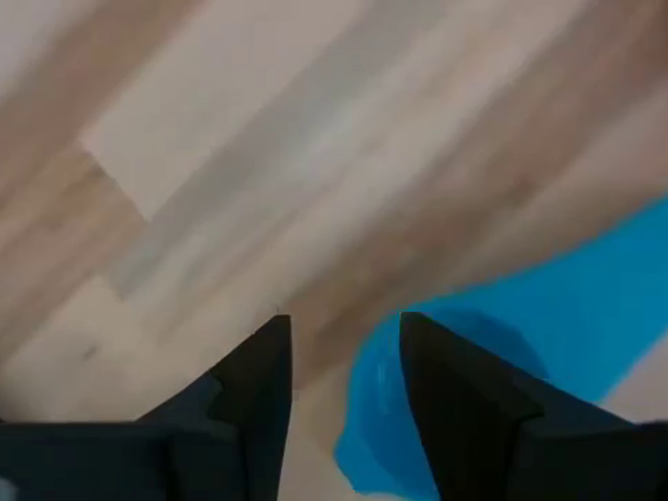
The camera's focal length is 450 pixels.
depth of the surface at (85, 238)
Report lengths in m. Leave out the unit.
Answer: 0.160
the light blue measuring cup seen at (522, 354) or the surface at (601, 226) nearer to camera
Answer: light blue measuring cup seen at (522, 354)
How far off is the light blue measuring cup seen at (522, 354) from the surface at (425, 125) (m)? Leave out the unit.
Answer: 0.077
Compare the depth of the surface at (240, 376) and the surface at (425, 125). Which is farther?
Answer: surface at (425, 125)
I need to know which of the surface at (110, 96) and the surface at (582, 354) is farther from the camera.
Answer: surface at (110, 96)
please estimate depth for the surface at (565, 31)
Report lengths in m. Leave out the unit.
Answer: 0.147
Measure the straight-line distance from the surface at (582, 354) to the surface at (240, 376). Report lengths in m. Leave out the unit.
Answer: 0.099
